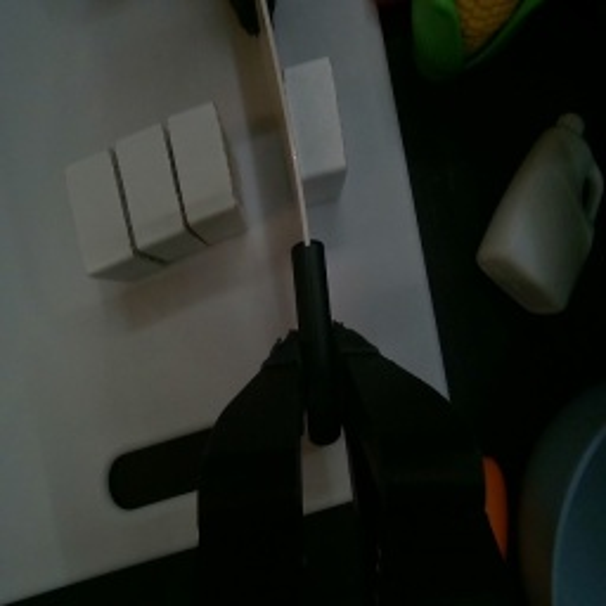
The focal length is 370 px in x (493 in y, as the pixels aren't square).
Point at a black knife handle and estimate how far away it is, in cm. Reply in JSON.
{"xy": [306, 297], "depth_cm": 12.4}
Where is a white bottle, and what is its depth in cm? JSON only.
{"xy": [550, 214], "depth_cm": 16.9}
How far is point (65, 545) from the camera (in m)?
0.19
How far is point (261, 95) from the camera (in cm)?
19.7
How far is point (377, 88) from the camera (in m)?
0.20
